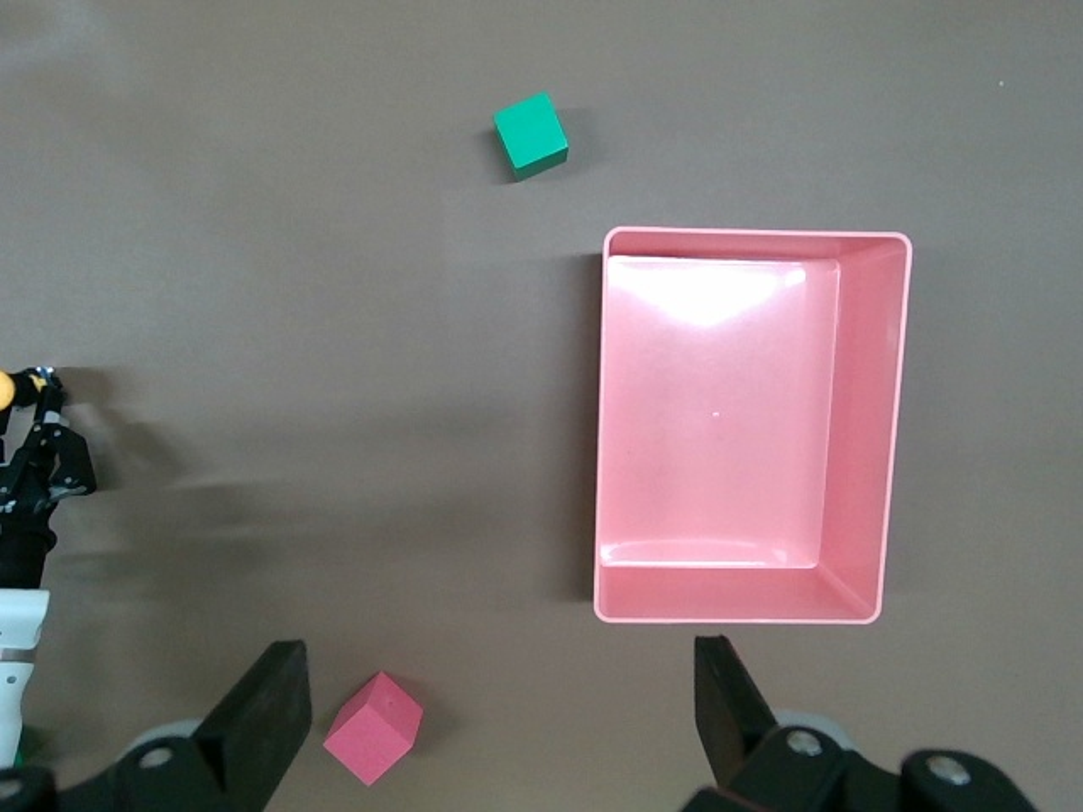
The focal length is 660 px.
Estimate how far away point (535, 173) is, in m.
0.594
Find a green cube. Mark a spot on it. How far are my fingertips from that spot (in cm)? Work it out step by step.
Where the fingertips would meet: pixel (502, 647), depth ≈ 16.4 cm
Green cube: pixel (530, 132), depth ≈ 54.6 cm
Forward = object depth - fingertip depth = 54.6 - 16.4 = 38.2 cm
Right of the fingertips ≈ -0.2 cm
Down from the fingertips ≈ -29.1 cm
Straight-line distance = sqrt(forward^2 + right^2 + down^2) = sqrt(38.2^2 + (-0.2)^2 + (-29.1)^2) = 48.0 cm
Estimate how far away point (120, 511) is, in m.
0.636
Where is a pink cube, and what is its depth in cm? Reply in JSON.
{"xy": [374, 728], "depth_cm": 60.1}
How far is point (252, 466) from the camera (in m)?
0.631
